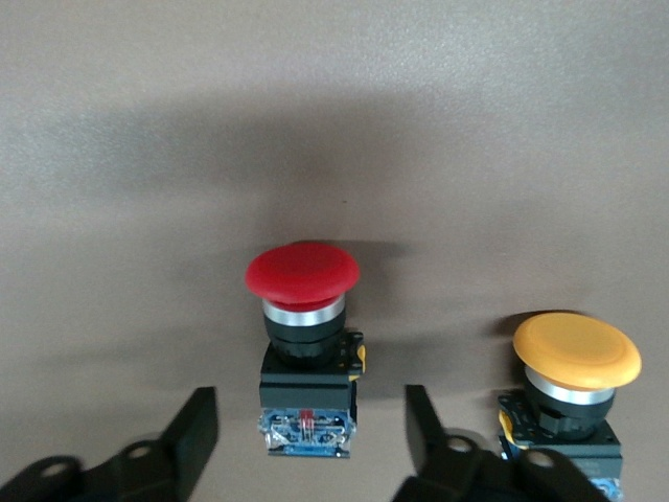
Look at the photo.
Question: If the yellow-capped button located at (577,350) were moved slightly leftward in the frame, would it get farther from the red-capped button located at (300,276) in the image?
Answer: No.

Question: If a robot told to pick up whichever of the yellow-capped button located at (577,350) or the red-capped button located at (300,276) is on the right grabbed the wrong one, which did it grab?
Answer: The red-capped button.

